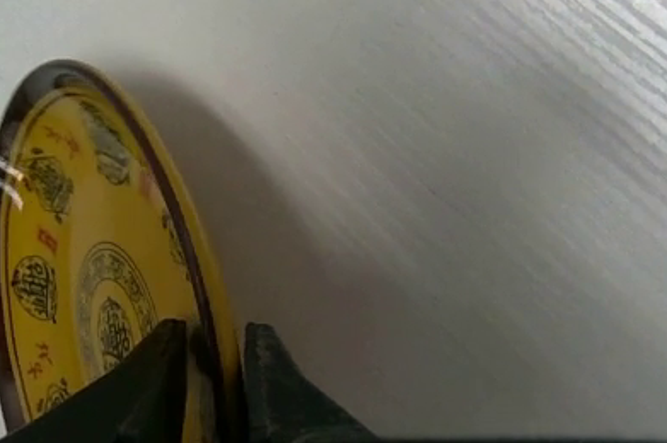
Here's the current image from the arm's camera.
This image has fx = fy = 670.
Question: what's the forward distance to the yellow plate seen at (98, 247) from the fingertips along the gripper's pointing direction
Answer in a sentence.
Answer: The forward offset of the yellow plate seen at (98, 247) from the gripper's fingertips along the gripper's pointing direction is 0.038 meters.

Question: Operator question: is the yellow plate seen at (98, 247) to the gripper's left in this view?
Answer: yes

